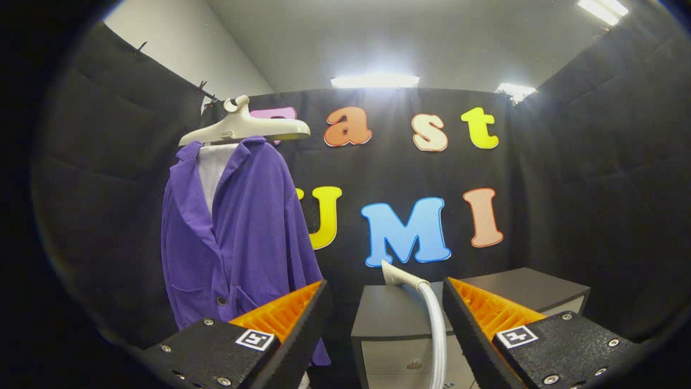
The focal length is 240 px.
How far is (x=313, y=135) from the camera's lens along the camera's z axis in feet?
3.57

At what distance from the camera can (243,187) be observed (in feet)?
1.46

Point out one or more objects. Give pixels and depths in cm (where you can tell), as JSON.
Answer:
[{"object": "low cabinet", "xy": [386, 316], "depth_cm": 43.7}, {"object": "purple jacket", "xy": [238, 238], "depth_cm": 41.1}, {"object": "pale hanger", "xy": [244, 127]}]

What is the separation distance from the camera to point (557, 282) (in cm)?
38.8

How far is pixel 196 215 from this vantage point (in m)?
0.43

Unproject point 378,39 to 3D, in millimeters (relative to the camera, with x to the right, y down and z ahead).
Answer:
(273, -1880, 1989)

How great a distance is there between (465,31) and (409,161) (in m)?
2.02

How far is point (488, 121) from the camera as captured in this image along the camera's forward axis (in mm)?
986

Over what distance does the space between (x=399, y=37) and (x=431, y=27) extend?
37.2 centimetres

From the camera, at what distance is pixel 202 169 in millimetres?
481

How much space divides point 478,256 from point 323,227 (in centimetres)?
67.8

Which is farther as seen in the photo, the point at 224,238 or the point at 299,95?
the point at 299,95

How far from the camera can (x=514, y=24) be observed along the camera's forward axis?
1242 millimetres

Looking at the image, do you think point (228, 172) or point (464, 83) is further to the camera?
point (464, 83)

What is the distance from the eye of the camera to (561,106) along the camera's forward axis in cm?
61.5

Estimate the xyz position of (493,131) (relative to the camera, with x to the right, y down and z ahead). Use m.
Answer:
(0.726, -0.359, 0.970)

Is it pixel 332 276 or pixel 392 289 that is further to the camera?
pixel 332 276

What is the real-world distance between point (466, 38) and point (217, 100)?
242.5cm
